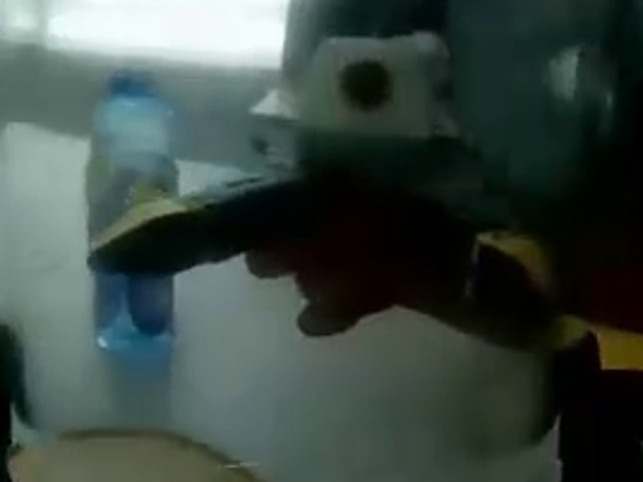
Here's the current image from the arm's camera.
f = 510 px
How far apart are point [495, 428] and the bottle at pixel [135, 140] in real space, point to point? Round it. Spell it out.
thirty-one centimetres
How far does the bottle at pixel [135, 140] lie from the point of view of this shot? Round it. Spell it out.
thirty centimetres
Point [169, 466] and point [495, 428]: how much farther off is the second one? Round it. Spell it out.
eight centimetres
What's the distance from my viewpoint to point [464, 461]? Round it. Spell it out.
thirty centimetres
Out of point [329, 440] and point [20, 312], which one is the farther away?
point [20, 312]
